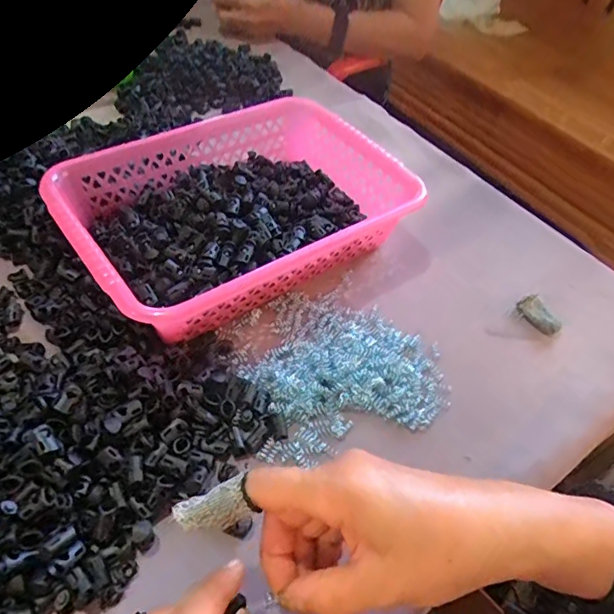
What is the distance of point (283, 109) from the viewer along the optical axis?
56.2 cm

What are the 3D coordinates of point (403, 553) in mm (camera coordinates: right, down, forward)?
(44, 113, 227)

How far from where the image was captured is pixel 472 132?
142.1 cm

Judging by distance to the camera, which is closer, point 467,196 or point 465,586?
point 465,586

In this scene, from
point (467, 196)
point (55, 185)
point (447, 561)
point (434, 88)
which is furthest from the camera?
point (434, 88)

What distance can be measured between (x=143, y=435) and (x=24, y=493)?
76 mm

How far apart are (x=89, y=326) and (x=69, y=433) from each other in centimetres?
11.1

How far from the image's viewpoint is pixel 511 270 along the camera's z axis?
1.766 feet

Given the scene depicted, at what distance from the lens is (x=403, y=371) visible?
0.417 meters

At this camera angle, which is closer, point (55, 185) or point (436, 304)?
point (55, 185)

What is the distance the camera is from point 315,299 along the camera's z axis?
1.540 feet

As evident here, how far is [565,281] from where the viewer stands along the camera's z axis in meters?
0.526

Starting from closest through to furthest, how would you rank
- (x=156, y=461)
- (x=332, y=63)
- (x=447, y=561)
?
(x=447, y=561)
(x=156, y=461)
(x=332, y=63)

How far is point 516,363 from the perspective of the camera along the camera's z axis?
0.443 meters

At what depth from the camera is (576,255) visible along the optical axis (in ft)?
1.852

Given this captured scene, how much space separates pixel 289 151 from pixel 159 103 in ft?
0.700

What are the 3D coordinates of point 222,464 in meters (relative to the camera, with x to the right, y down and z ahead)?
(-0.060, 0.112, 0.353)

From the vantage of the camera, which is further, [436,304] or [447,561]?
[436,304]

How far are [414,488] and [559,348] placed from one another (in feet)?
0.942

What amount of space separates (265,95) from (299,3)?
0.952ft

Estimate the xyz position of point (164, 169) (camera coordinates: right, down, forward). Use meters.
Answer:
(-0.146, -0.141, 0.507)

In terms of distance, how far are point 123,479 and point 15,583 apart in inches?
3.02

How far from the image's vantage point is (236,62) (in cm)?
72.2
